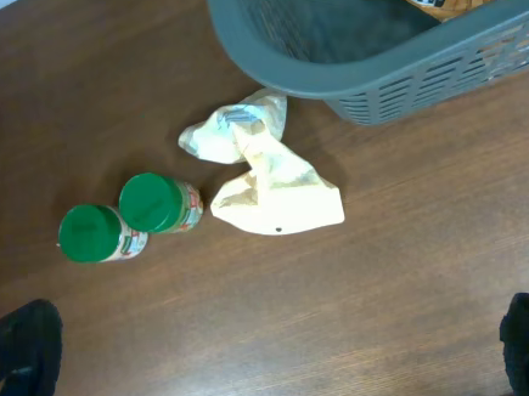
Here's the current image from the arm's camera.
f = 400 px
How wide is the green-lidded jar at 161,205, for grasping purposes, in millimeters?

~61 mm

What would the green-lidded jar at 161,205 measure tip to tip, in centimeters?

~9.6 cm

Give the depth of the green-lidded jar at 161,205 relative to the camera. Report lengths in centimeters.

~43.1 cm

